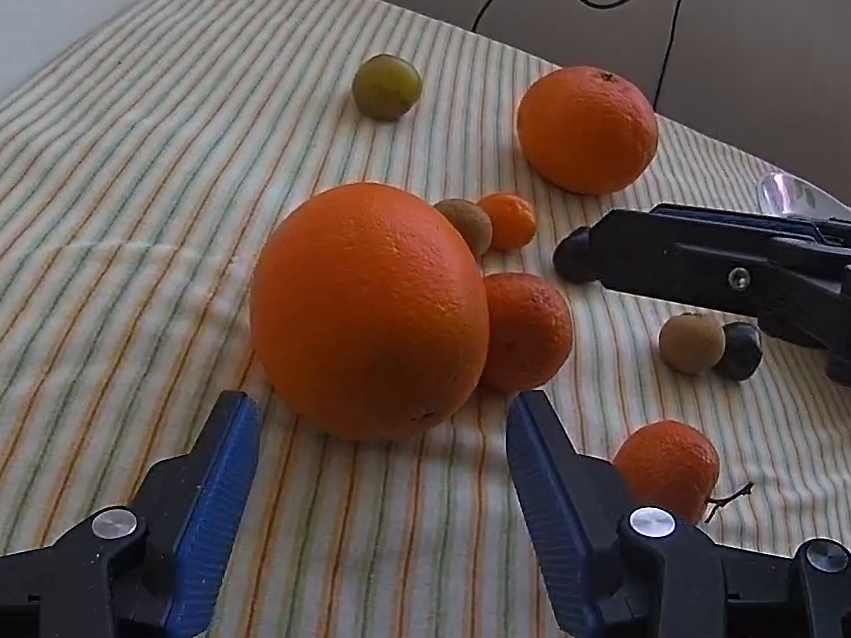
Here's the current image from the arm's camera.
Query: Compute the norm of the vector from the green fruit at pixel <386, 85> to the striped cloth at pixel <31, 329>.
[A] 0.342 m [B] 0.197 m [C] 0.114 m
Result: B
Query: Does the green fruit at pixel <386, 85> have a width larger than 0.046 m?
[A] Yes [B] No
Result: B
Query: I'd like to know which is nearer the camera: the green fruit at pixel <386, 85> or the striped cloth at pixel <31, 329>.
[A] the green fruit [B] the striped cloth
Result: B
